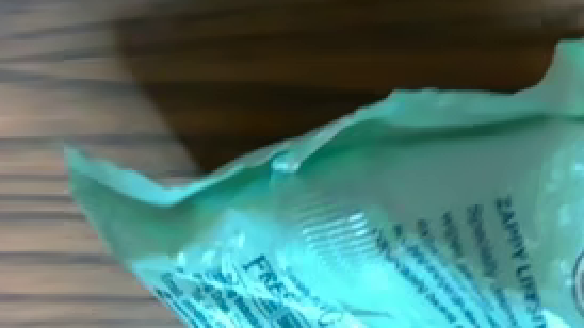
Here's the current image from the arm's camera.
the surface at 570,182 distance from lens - 8.0 cm.
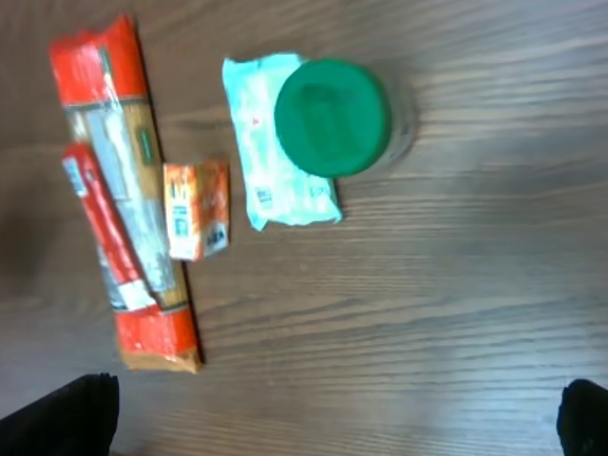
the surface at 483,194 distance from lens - 30.7 cm.
